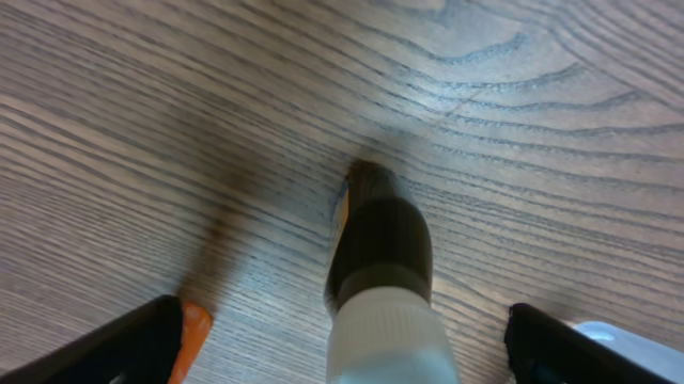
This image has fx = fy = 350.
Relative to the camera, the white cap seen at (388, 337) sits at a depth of 7.3 centimeters.
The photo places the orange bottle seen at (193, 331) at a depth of 18.4 centimeters.
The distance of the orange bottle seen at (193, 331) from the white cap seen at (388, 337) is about 15.0 centimeters.
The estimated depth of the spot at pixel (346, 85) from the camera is 16.1 centimeters.
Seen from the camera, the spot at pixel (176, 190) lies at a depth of 17.7 centimeters.
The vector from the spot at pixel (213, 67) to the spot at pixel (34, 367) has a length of 13.2 centimeters.
